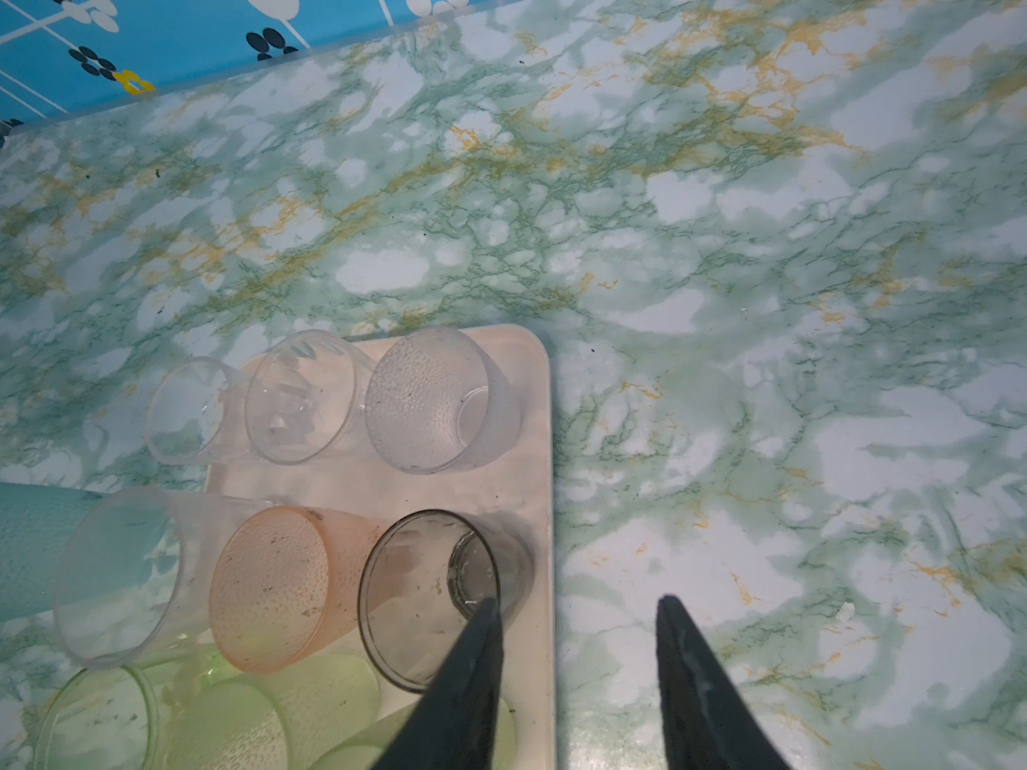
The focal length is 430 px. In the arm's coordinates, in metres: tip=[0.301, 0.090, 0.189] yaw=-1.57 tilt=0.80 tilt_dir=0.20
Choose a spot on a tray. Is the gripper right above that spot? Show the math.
Tray: pixel (360, 485)
Where the gripper would land: (630, 556)
Offset right in the image ~ -0.191 m
Offset up in the image ~ 0.042 m
Image right, in the arm's axes = (cos(yaw), sin(yaw)) = (cos(-1.57), sin(-1.57)) = (0.001, -1.000)
Image up, in the arm's axes = (-sin(yaw), cos(yaw)) = (1.000, 0.001)
Move = offset right * image right + offset up * image up = -0.191 * (0.001, -1.000) + 0.042 * (1.000, 0.001) = (0.042, 0.191) m
New position = tip + move = (0.301, 0.090) + (0.042, 0.191) = (0.343, 0.281) m
Distance to move = sqrt(0.042**2 + 0.191**2) = 0.196 m
Lined up (within 0.02 m)? 0.196 >= 0.02, so no
